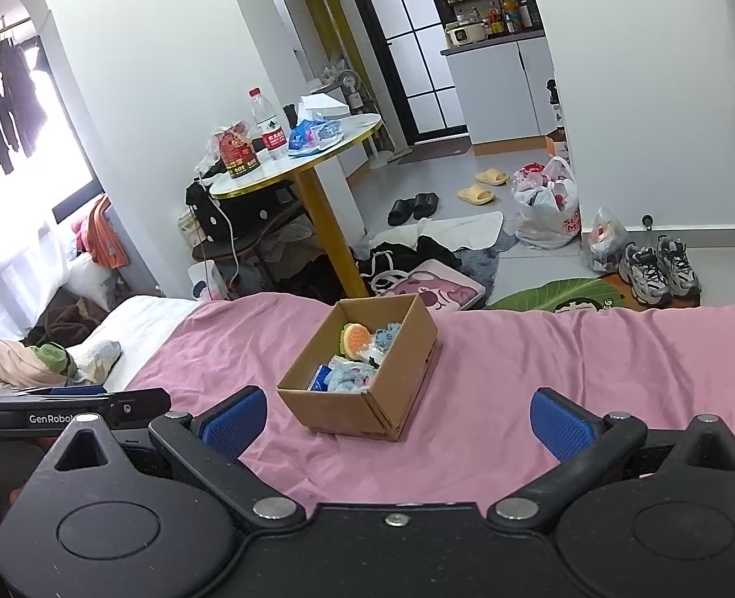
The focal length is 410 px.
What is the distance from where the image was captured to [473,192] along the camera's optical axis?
2096 mm

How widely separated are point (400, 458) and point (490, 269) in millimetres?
1188

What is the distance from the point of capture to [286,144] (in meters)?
1.14

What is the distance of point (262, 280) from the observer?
5.566 ft

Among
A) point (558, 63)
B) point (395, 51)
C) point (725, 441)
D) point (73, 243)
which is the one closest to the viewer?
point (725, 441)

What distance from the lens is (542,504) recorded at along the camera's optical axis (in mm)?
56

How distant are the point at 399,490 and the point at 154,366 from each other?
0.76m

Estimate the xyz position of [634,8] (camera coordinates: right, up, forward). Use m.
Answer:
(0.812, 0.910, 0.836)

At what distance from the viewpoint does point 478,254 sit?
1.66 m

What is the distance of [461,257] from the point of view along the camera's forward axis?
169.3cm

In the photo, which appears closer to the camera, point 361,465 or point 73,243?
point 361,465

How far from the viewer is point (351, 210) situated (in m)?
2.15

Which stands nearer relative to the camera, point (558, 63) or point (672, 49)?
point (672, 49)

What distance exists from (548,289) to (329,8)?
2.92 m

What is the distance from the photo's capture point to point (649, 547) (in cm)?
3.9

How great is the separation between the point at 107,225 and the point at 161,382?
171.5 cm

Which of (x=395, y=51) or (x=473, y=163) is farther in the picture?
(x=395, y=51)

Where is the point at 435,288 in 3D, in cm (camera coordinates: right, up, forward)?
(23.6, 3.7, 143.2)

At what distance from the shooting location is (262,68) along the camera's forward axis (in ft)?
5.17

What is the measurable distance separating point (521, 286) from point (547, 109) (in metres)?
1.51

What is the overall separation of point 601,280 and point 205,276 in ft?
5.01

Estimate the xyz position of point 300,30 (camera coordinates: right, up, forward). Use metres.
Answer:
(-0.586, 2.181, 2.824)

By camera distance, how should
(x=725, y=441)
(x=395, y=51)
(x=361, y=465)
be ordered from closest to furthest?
(x=725, y=441) < (x=361, y=465) < (x=395, y=51)
